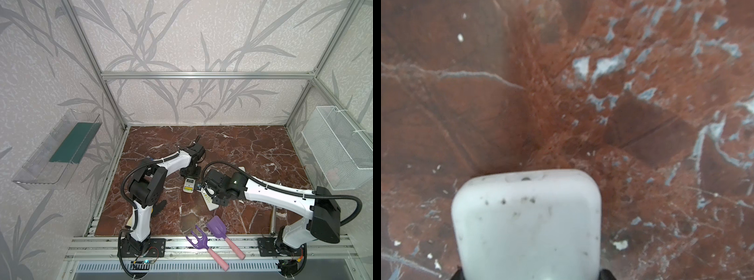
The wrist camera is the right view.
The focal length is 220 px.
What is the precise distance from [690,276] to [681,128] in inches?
2.70

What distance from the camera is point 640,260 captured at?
0.345 ft

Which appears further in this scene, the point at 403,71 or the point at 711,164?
the point at 711,164

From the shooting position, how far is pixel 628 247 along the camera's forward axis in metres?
0.10

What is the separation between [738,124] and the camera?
9.4 centimetres

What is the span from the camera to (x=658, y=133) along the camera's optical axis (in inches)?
3.57

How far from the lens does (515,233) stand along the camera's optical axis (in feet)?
0.24

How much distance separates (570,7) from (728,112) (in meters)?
0.07

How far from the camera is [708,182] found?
0.323 ft

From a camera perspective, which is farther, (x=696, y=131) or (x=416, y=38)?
(x=696, y=131)

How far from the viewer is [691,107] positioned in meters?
0.09

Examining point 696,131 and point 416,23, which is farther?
point 696,131

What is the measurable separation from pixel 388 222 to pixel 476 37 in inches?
3.26

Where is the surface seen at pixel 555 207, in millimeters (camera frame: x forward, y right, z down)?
(73, -5, 21)

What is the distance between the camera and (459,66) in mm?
76

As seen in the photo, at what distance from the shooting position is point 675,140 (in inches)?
3.63

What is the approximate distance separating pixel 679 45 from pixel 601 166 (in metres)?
0.05

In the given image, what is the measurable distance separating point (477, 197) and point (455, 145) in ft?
0.08

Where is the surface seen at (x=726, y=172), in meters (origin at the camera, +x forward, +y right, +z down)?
(0.098, 0.062, 0.012)

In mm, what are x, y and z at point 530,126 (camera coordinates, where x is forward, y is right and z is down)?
(84, -15, -4)

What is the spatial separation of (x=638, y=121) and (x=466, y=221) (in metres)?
0.07
